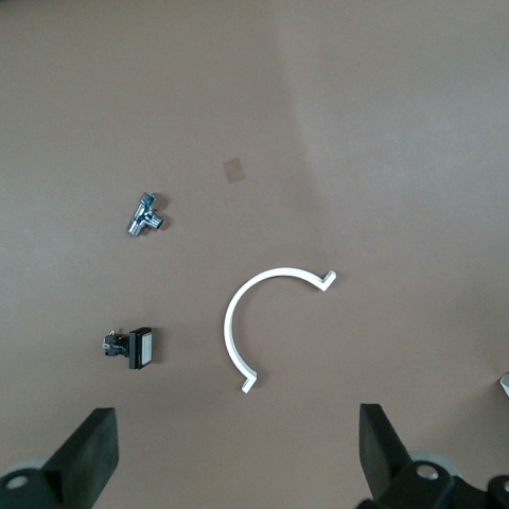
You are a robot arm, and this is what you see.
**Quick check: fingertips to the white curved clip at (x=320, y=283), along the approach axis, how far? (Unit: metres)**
0.376m

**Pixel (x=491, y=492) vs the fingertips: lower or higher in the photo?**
Lower

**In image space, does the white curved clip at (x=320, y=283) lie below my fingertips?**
No

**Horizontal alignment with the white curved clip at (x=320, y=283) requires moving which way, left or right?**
Right

